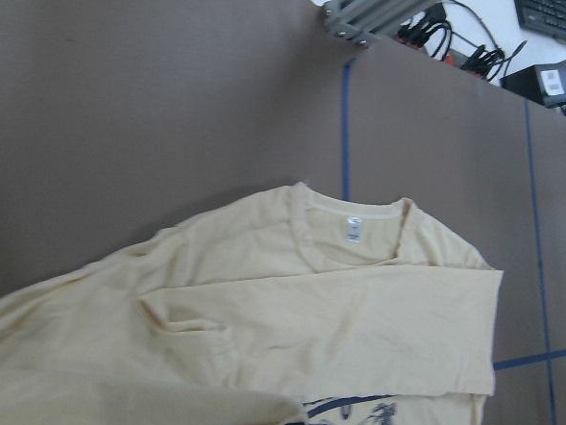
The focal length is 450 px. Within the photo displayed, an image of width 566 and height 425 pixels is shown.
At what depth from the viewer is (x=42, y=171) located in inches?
12.06

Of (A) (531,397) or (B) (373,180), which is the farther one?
(A) (531,397)

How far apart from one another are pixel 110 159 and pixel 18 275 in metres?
0.103

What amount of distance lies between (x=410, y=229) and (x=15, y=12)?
16.76 inches

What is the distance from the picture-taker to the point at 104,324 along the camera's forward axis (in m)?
0.310

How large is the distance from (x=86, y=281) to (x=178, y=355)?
8.7 centimetres

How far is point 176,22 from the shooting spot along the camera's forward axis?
0.385 m

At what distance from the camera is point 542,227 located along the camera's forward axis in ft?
2.319

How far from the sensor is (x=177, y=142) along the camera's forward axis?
1.210 ft

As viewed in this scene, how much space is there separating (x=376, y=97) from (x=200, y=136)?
0.238 m

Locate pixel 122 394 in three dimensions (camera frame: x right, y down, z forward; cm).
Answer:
(-10.0, 11.4, 27.7)

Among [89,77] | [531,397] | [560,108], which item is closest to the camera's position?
[89,77]

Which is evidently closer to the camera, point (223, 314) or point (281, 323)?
point (223, 314)

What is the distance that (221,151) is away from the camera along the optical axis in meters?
0.392

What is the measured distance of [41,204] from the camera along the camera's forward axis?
11.94 inches

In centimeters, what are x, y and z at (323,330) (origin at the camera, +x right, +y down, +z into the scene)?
(3.8, 11.0, 41.9)

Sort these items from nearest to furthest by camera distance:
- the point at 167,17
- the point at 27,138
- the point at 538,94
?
the point at 27,138, the point at 167,17, the point at 538,94

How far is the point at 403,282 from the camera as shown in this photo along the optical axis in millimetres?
494

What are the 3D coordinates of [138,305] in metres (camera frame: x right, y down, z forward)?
(-0.105, 0.067, 0.323)

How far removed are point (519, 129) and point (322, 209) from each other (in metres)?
0.445

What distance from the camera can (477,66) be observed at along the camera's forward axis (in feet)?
2.506

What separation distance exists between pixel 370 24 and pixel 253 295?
1.010 ft

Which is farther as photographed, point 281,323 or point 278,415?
point 281,323
